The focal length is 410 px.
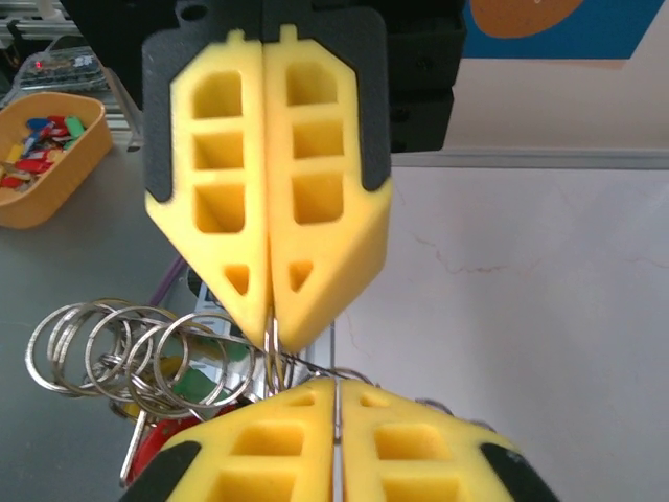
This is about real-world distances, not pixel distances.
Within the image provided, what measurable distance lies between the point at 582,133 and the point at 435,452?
0.84 metres

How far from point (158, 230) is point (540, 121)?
2.169 ft

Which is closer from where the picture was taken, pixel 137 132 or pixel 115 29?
pixel 115 29

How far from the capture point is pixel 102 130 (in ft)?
2.12

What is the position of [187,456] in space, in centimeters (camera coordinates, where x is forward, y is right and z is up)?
(6.0, -2.1, -3.0)

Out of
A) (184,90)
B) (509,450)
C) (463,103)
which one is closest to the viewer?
(509,450)

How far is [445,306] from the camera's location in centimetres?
51.2

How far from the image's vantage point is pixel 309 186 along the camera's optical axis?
83 millimetres

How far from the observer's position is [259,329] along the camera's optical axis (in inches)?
3.08

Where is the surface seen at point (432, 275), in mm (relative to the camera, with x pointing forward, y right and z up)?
(540, 131, -32)

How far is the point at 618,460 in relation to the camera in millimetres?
408

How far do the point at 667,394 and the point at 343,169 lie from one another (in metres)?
0.55

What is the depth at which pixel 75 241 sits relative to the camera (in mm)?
572

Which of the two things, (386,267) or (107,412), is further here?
(386,267)

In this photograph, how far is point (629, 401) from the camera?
0.44 meters

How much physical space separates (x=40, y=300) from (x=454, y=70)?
579 millimetres

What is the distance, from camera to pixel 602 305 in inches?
20.20
